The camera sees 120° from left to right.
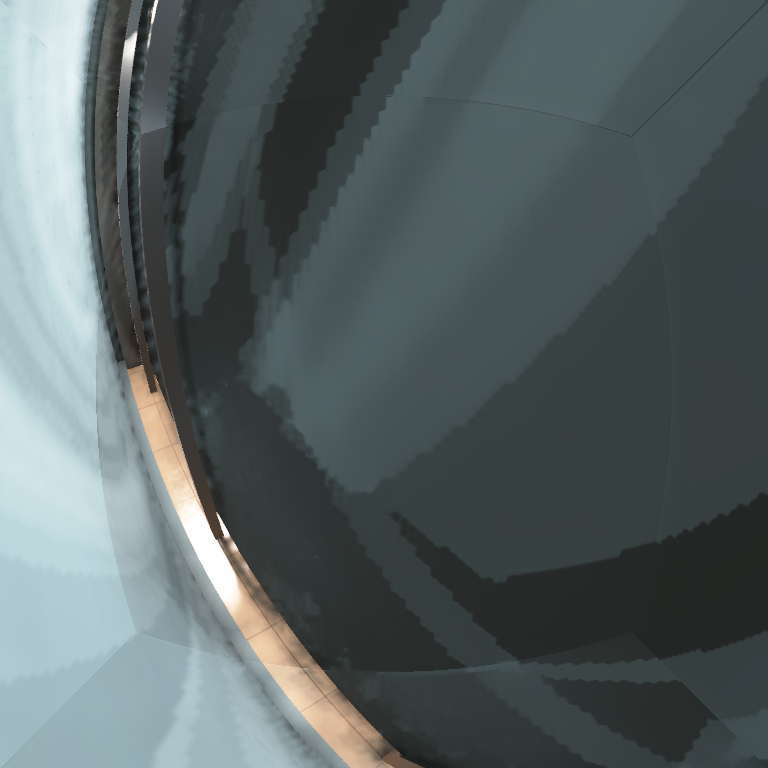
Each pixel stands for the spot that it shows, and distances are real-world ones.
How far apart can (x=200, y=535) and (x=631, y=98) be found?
1502 mm

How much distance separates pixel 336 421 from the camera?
267 millimetres

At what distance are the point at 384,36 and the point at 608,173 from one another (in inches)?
5.17

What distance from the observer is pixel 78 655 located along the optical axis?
0.079 metres

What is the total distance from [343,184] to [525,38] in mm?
124

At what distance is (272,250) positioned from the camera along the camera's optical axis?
0.266m

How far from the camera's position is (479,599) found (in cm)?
20.3

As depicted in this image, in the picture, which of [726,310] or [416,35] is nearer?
[726,310]

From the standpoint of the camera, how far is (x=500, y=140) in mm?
111

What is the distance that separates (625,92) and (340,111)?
0.149 m

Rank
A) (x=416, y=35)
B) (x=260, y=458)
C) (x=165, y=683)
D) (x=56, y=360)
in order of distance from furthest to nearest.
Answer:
(x=260, y=458), (x=56, y=360), (x=165, y=683), (x=416, y=35)

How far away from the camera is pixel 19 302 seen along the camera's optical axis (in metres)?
0.158

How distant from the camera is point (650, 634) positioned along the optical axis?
0.112m

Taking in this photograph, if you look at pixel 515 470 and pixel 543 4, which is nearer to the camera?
pixel 543 4

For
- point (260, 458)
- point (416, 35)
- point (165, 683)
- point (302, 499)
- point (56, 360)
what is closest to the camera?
point (416, 35)

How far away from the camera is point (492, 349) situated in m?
0.147

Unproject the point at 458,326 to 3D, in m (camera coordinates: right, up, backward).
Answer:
(0.033, 0.025, -0.157)

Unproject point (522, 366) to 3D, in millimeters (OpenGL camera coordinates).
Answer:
(55, 7, -138)

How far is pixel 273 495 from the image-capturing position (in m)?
0.479

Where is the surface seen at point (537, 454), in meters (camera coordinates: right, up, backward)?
(0.065, -0.030, -0.144)

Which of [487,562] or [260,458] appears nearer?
[487,562]

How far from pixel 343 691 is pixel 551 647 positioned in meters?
1.037

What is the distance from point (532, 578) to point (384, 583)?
176mm
